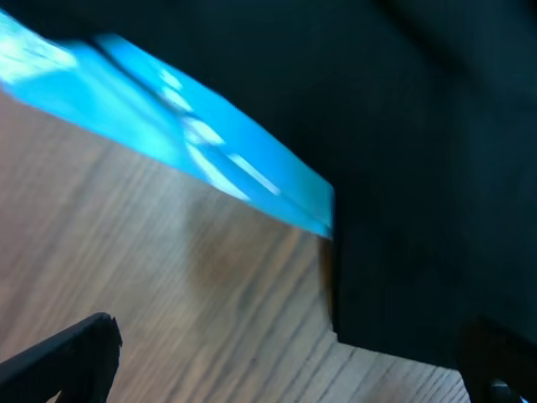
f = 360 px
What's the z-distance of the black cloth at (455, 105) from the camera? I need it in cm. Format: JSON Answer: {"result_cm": 16.1}
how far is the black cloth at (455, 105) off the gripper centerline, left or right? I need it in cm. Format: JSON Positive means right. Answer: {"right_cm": 7.5}
